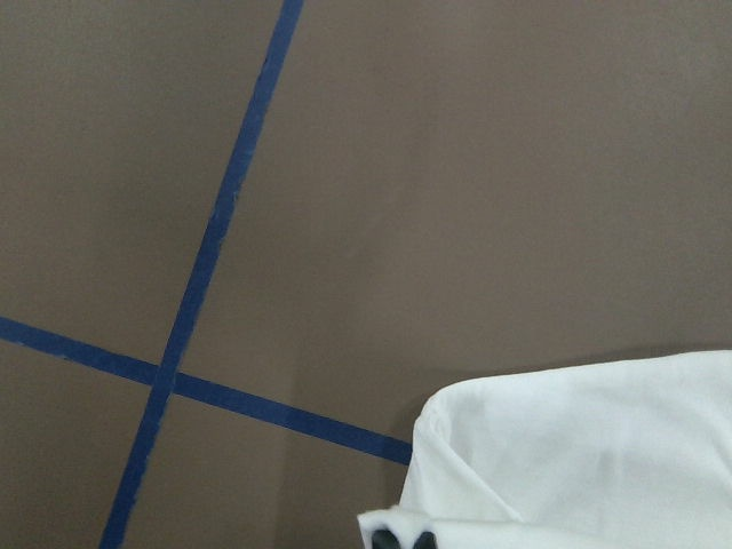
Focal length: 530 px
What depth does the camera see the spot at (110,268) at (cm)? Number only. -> 25.3
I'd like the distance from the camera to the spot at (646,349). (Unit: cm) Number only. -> 24.6
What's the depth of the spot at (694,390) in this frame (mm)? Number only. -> 242
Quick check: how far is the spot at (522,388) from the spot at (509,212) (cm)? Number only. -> 8.3
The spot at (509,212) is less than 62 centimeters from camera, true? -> Yes
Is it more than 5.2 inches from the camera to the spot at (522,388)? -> Yes
